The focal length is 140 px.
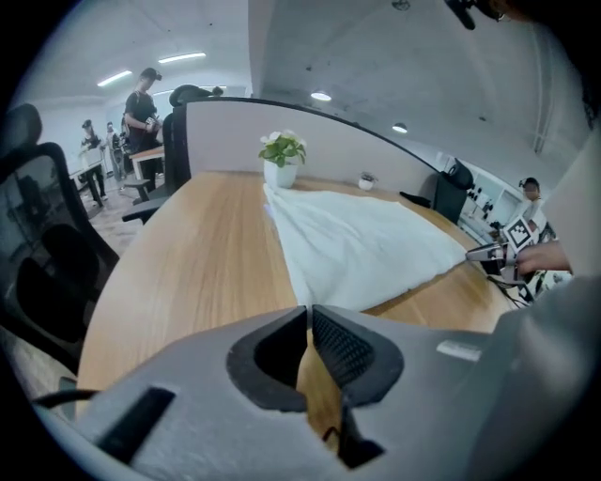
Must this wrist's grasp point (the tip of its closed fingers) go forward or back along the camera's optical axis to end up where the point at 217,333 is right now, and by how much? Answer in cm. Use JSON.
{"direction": "back", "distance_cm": 5.0}

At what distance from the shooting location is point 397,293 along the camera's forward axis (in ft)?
0.497

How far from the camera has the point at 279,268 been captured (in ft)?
0.519

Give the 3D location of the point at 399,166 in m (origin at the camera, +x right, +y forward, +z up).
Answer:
(0.504, 0.641, 0.385)

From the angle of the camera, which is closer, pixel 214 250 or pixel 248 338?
pixel 248 338

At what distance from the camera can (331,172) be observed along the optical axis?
57.1 cm

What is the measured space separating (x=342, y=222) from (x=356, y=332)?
0.204 m

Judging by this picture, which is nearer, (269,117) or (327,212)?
(327,212)

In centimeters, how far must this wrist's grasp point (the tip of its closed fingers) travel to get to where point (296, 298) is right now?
3.3

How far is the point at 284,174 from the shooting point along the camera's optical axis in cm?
33.8

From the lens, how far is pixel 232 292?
12.3 cm

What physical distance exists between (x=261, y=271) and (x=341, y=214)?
0.188 meters

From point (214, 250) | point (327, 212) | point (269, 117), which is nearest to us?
point (214, 250)

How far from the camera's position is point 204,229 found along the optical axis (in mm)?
182

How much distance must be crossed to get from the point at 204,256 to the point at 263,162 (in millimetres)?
437

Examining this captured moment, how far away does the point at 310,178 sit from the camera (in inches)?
20.42

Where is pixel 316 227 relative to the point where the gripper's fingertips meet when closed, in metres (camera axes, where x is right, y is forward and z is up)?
(0.009, 0.112, 0.069)

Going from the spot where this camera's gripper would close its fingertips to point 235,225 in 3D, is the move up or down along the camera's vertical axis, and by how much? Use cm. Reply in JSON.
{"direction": "up", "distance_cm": 7.2}

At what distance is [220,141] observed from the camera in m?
0.374

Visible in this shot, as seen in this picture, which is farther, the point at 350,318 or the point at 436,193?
the point at 436,193

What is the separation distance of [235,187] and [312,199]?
0.197 metres

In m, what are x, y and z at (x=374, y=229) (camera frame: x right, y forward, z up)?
(0.129, 0.255, 0.016)

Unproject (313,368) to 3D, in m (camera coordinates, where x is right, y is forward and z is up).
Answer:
(0.005, 0.089, -0.104)

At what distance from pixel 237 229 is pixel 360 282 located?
18.2cm

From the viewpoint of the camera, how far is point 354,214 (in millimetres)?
286

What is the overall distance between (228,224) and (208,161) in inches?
14.93

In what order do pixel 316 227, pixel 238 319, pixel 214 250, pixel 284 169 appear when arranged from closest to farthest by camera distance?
pixel 238 319 → pixel 214 250 → pixel 316 227 → pixel 284 169
